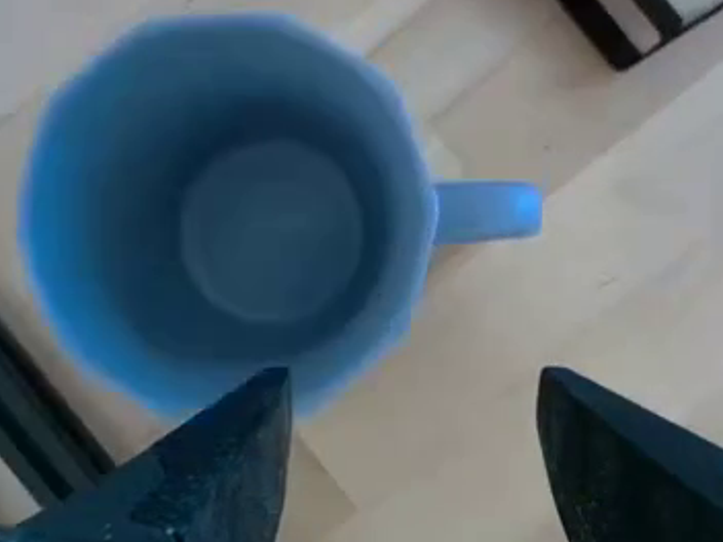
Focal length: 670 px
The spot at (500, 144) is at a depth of 24 cm.
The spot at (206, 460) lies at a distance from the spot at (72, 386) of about 18 cm.
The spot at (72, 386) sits 23 cm from the camera.
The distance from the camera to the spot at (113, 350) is 15 cm.
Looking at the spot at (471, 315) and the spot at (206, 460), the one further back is the spot at (471, 315).
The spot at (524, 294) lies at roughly 24 cm from the camera.
